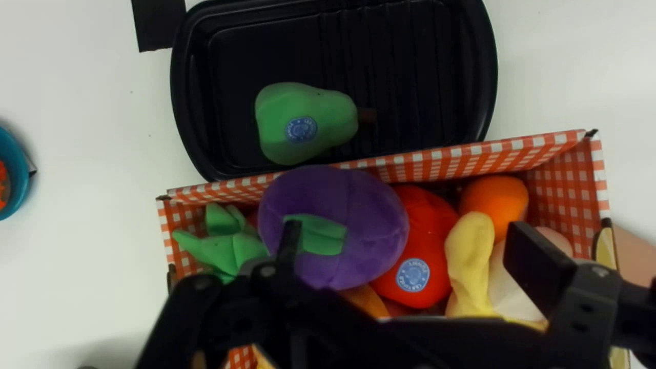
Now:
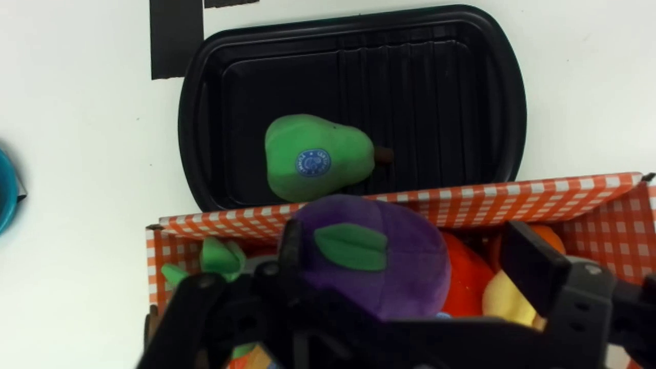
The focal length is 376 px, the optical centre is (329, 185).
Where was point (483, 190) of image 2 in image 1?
[449, 152]
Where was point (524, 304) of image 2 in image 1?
[485, 245]
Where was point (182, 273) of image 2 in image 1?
[191, 238]
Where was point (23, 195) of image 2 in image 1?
[34, 170]
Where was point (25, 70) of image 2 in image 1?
[13, 49]
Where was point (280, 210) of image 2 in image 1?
[273, 177]
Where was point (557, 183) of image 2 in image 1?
[513, 143]
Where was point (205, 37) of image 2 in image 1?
[187, 8]
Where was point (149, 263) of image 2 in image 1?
[163, 229]
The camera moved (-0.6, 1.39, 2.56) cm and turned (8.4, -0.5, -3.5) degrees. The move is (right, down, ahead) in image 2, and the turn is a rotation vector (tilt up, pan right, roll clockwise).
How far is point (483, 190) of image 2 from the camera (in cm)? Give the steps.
Match in image 1: (449, 152)
Lens distortion: small
Corrected for the turn = (449, 152) rotated by (-8.4, 0.5, 3.5) degrees = (453, 215)
Shift in x = 453 - 483 = -30 px
Pixels from centre = 453 - 329 = 124 px
Depth = (focal length * move right - pixels from centre * move ahead) / shift = (376 * (-0.6) - 124 * 2.56) / (-30) = (-225.6 - 317.44) / (-30) = -543.04 / (-30) = 18.1 cm
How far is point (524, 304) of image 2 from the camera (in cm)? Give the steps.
Match in image 1: (485, 245)
Lens distortion: small
Corrected for the turn = (485, 245) rotated by (-8.4, 0.5, 3.5) degrees = (489, 314)
Shift in x = 489 - 524 = -35 px
Pixels from centre = 489 - 329 = 160 px
Depth = (focal length * move right - pixels from centre * move ahead) / shift = (376 * (-0.6) - 160 * 2.56) / (-35) = (-225.6 - 409.6) / (-35) = -635.2 / (-35) = 18.1 cm
